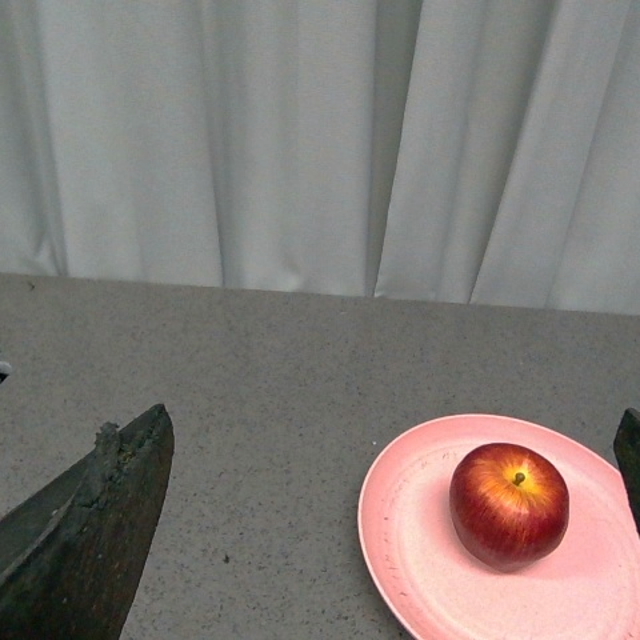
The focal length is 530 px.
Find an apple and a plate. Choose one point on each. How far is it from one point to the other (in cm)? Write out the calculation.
Apple: at (510, 507), depth: about 34.2 cm
Plate: at (410, 535), depth: about 39.4 cm
Difference across the image: about 6.9 cm
Depth difference = 39.4 - 34.2 = 5.2 cm
Straight-line distance = sqrt(difference across the image^2 + depth difference^2) = sqrt(6.9^2 + 5.2^2) = 8.6 cm
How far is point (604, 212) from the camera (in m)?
0.631
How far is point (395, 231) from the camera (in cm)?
64.2
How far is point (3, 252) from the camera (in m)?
0.688
